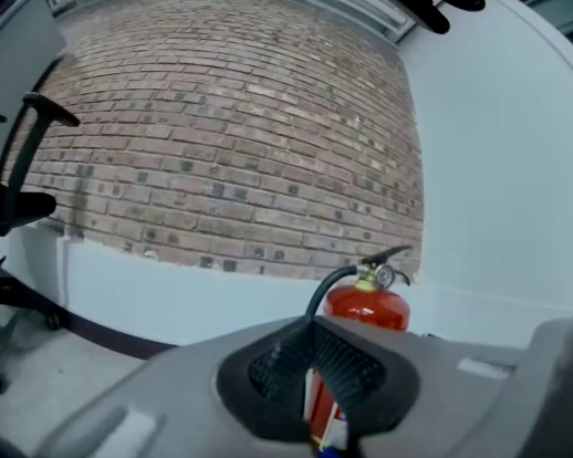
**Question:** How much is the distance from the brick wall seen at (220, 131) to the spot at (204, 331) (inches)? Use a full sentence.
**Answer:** The brick wall seen at (220, 131) and the spot at (204, 331) sit about 26.8 in from each other.

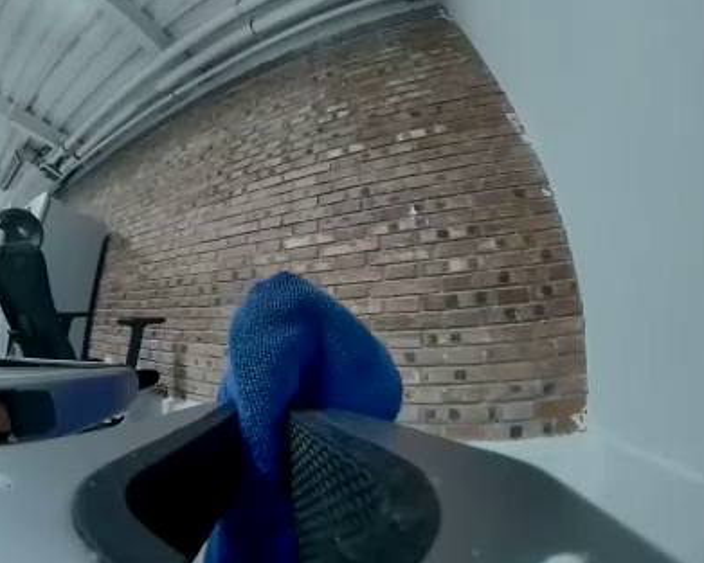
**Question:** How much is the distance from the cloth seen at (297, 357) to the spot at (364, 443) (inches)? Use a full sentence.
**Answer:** The cloth seen at (297, 357) and the spot at (364, 443) sit about 1.6 in from each other.

